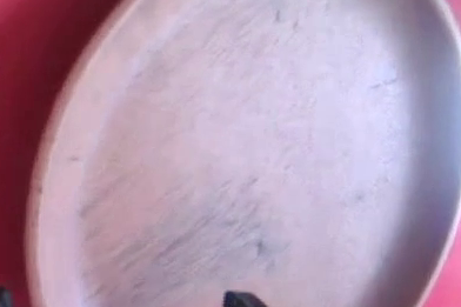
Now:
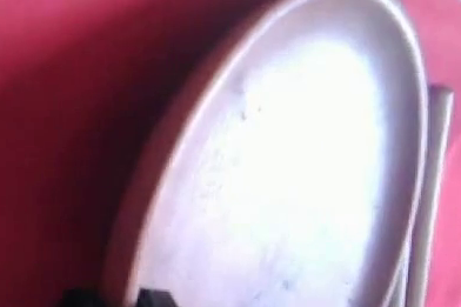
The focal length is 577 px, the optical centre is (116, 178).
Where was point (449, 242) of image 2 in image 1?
out of view
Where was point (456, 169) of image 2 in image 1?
out of view
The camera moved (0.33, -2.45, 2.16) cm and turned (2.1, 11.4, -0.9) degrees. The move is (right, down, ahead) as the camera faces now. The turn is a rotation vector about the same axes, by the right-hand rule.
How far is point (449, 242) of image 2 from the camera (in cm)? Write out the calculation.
Match in image 1: out of view, so can't triangulate
Depth ≈ 25.8 cm
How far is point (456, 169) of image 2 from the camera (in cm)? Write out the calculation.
Match in image 1: out of view, so can't triangulate
Depth ≈ 24.5 cm
